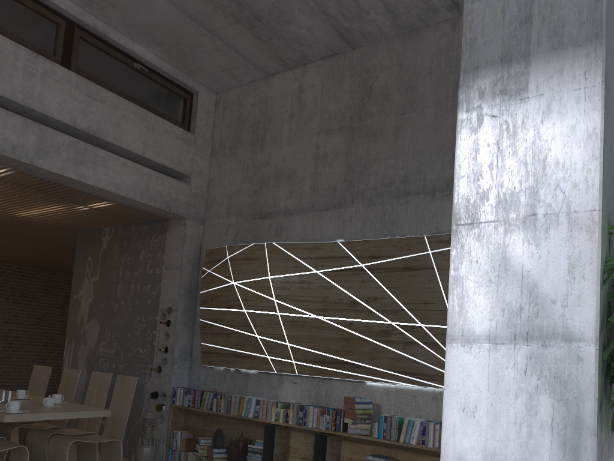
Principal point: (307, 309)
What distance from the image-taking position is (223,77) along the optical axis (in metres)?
6.97

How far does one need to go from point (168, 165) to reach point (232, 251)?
1.44 metres

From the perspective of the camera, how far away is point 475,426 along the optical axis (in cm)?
151

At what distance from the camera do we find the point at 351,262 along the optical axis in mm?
5754

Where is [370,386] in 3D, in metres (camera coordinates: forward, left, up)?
(5.50, -0.66, -0.80)

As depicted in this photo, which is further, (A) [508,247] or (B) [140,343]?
(B) [140,343]

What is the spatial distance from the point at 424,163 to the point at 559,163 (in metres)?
4.16

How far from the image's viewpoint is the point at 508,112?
156cm

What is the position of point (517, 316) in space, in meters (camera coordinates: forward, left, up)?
(1.48, -0.59, -0.02)

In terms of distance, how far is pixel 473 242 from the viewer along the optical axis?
1576mm

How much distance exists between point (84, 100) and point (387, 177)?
3.42m

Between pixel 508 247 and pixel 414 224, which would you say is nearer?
pixel 508 247

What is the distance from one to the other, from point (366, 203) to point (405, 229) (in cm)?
58

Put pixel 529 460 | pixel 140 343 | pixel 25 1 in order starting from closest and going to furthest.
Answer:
pixel 529 460
pixel 25 1
pixel 140 343

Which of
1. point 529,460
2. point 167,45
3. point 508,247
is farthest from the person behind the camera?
point 167,45

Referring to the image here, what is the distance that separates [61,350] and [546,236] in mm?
14335

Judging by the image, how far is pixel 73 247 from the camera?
9881 mm

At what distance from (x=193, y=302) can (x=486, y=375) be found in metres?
5.95

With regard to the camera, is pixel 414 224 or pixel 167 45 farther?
pixel 167 45

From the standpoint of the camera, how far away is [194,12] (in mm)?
5669

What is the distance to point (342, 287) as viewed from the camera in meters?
5.74

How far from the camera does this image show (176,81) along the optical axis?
6.90 m

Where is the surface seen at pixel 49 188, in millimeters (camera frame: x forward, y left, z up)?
(6135, 3005, 1418)
